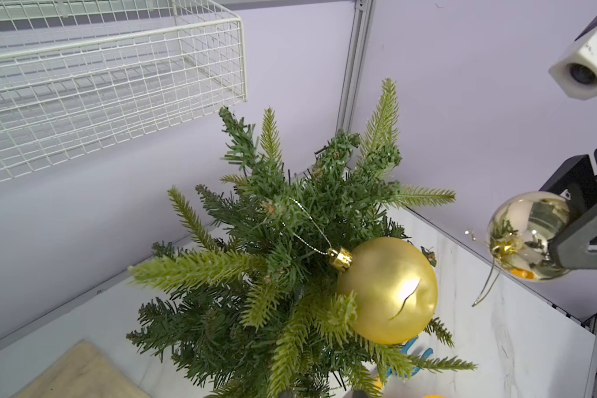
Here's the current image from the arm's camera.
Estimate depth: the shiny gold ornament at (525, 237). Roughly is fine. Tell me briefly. I'd estimate 199mm.
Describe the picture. A small artificial Christmas tree with a matte gold ornament stands on a white surface near a wire basket, while a gripper at the right holds a shiny gold ornament.
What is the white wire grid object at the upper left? It looks like a wire basket or rack.
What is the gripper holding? A shiny gold ornament
